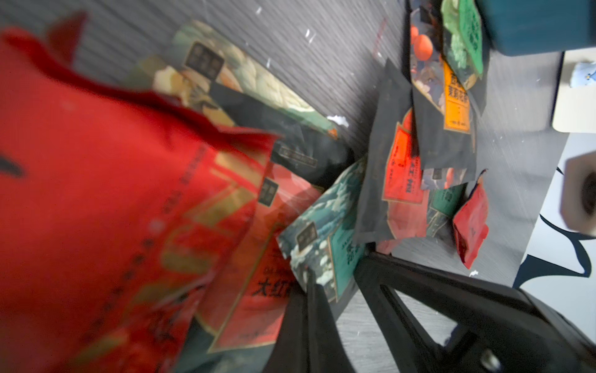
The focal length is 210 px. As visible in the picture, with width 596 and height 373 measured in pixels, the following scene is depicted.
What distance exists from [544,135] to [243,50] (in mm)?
506

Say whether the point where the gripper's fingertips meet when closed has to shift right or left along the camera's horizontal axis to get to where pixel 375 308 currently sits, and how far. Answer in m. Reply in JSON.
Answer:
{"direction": "right", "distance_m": 0.040}

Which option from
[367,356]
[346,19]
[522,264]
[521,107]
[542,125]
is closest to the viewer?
[346,19]

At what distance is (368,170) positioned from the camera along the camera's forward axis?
95 millimetres

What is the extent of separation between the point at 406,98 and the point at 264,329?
0.399ft

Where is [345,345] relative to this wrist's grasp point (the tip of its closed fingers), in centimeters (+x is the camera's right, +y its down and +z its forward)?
(3.1, 6.0, 5.4)

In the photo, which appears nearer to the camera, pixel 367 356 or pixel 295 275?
pixel 295 275

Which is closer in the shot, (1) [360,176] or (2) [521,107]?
(1) [360,176]

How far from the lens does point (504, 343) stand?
7.6cm

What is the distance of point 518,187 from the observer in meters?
0.320

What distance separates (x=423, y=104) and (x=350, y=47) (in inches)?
1.90

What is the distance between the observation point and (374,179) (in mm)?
99

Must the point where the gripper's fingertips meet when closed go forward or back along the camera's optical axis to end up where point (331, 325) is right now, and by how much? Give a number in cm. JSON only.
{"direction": "back", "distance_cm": 2.6}

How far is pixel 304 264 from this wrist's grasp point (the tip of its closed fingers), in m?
0.021

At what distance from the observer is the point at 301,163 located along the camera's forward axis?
0.091 metres

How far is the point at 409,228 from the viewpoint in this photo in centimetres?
13.5

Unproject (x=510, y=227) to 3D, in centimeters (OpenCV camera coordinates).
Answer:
(34.6, 7.2, 34.4)

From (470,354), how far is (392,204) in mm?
65

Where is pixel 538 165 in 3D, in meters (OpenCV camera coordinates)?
(0.418, -0.026, 0.366)

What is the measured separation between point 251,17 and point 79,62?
0.170 feet

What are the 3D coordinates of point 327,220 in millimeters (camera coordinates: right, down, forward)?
(11, 16, 91)

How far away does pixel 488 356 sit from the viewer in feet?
0.270

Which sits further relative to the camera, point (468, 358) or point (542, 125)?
point (542, 125)

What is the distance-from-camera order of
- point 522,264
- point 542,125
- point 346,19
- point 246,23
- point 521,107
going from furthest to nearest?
point 522,264 > point 542,125 > point 521,107 > point 346,19 > point 246,23

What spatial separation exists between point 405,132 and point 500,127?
20.7cm

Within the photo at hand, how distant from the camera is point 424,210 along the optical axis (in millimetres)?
145

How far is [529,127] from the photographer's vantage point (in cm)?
28.8
